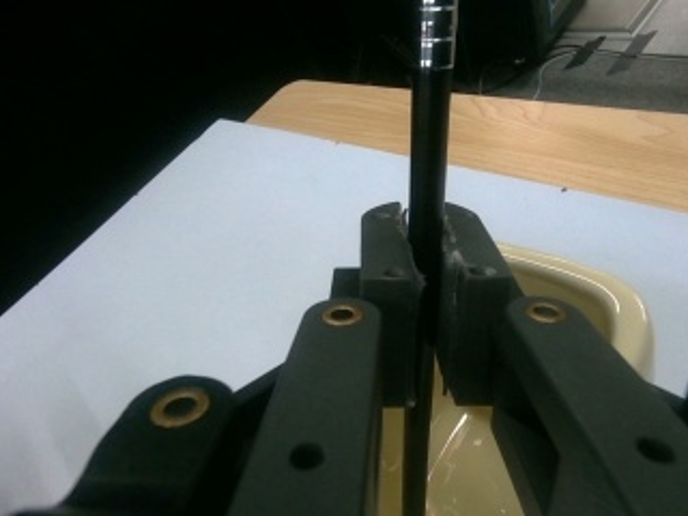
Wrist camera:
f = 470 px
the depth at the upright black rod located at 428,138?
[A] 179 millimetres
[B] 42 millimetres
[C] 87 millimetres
C

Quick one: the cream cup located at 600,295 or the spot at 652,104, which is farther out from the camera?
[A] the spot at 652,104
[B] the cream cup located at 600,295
A

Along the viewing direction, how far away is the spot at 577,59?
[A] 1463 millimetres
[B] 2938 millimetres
A

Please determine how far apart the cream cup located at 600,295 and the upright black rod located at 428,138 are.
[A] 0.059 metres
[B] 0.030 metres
A

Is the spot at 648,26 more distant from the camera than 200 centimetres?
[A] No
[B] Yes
A

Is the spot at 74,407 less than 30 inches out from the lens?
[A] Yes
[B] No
A

